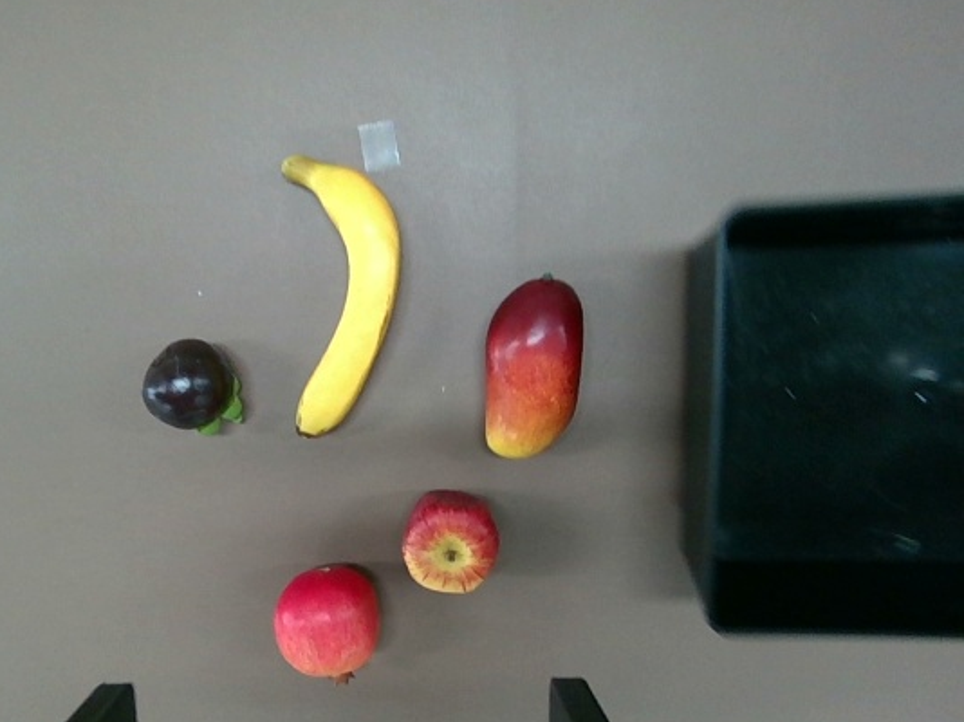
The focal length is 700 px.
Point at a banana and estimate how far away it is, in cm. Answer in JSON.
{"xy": [356, 206], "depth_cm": 45.3}
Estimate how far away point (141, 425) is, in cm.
52.9
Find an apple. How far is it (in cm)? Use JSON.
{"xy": [452, 533], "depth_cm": 46.4}
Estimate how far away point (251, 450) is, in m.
0.53
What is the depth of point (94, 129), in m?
0.48
